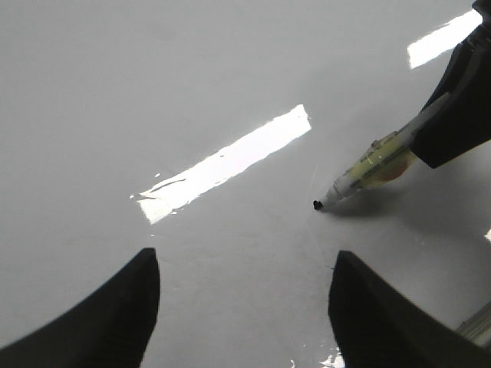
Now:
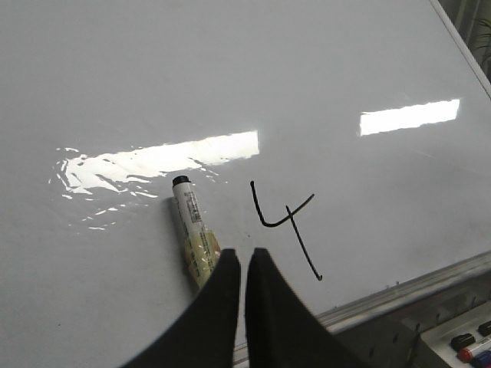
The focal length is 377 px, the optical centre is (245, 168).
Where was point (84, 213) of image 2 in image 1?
hidden
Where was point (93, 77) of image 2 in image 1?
[113, 149]
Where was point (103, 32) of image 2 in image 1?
[107, 97]
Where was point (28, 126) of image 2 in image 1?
[64, 227]
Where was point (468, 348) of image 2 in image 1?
out of view
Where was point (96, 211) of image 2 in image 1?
hidden
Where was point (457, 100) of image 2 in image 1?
out of view
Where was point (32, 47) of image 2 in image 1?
[44, 142]
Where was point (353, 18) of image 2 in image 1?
out of view
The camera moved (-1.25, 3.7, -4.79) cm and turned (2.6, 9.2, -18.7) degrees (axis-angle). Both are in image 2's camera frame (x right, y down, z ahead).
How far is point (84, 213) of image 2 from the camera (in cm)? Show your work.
Match in image 1: hidden, so can't triangulate
Depth by eye ≈ 29.3 cm
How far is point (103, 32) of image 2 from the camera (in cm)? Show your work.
Match in image 1: (107, 97)
Lens distortion: small
Corrected for the turn = (107, 97) rotated by (-2.6, -9.2, 18.7) degrees = (67, 57)
Disparity in x = 67 - 103 = -36 px
Pixels from centre = 67 - 245 = -178 px
Depth = (focal length * move right - pixels from centre * move ahead) / disparity = (377 * (-1.25) - (-178) * (-4.79)) / (-36) = (-471.25 - 852.62) / (-36) = -1323.87 / (-36) = 36.8 cm
